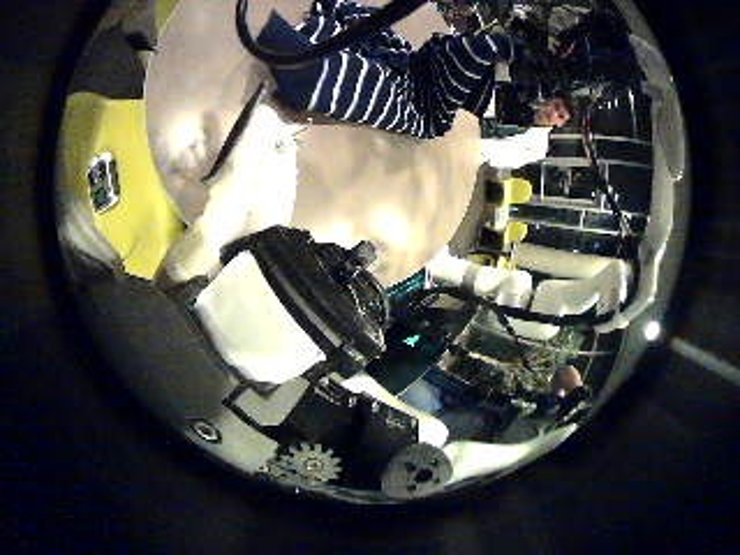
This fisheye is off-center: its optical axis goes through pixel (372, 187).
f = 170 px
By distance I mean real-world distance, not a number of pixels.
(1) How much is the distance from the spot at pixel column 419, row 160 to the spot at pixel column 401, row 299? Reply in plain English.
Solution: Around 40.5cm, point to point.
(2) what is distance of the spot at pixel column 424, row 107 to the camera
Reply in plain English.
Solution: Somewhere near 30.8cm.
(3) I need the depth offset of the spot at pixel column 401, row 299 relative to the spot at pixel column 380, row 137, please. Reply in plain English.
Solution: The spot at pixel column 401, row 299 is farther by 16.5cm.
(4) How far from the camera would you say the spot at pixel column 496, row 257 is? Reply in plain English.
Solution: I'd say 274.9cm.
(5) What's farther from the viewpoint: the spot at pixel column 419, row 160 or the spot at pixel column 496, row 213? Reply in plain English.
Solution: That's the spot at pixel column 496, row 213.
